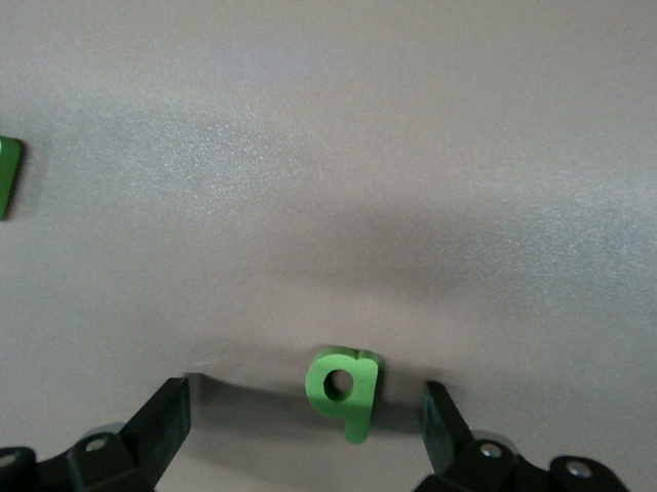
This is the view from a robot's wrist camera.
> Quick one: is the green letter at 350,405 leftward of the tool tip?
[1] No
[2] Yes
1
